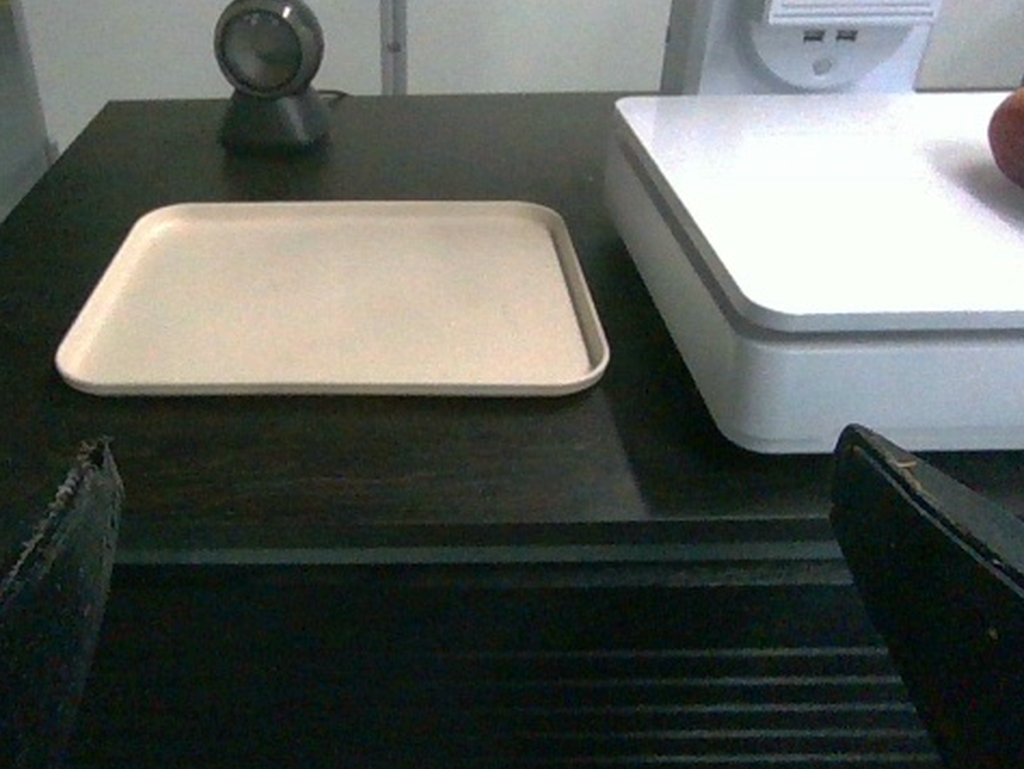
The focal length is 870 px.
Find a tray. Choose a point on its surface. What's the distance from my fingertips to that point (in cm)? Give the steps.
Where the fingertips would meet: at (469, 483), depth ~ 10.0 cm
Tray: at (225, 299), depth ~ 54.9 cm
Ahead = object depth - fingertip depth = 54.9 - 10.0 = 44.9 cm
Right of the fingertips ~ -11.4 cm
Down from the fingertips ~ -1.5 cm
Straight-line distance = sqrt(ahead**2 + right**2 + down**2) = sqrt(44.9**2 + (-11.4)**2 + (-1.5)**2) = 46.3 cm
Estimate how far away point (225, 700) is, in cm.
41.7
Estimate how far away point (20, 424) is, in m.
0.450
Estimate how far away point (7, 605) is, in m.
0.076
